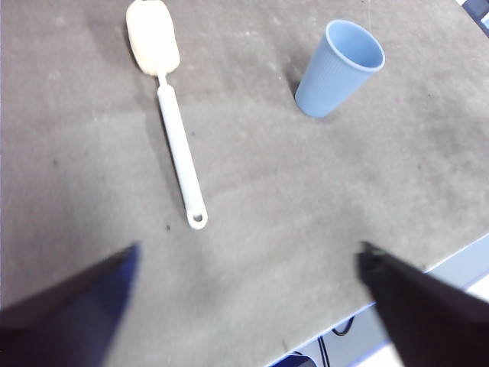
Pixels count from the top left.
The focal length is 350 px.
Measured left/right from the fingertips, the handle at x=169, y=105 sits 0.09 m left.
Relative to the gripper, the cup is on the right.
The along-axis distance from the fingertips to the cup works out to 0.32 m.
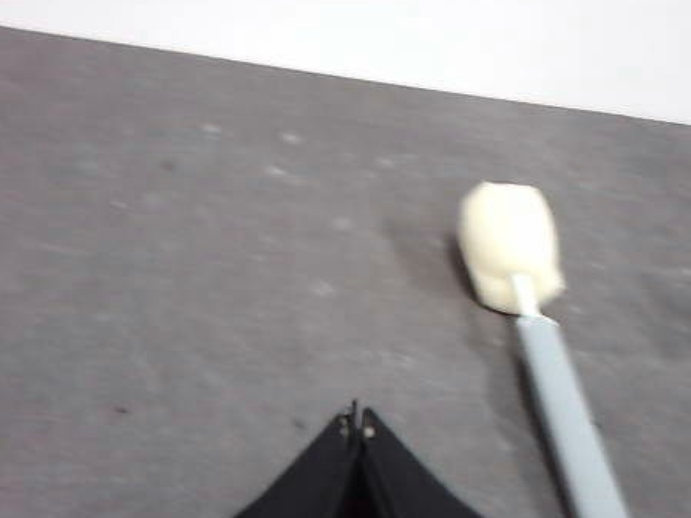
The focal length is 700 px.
Measured left/right from the fingertips, the brush handle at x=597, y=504 sits 0.10 m right.
The along-axis distance from the fingertips to the brush handle works out to 0.12 m.
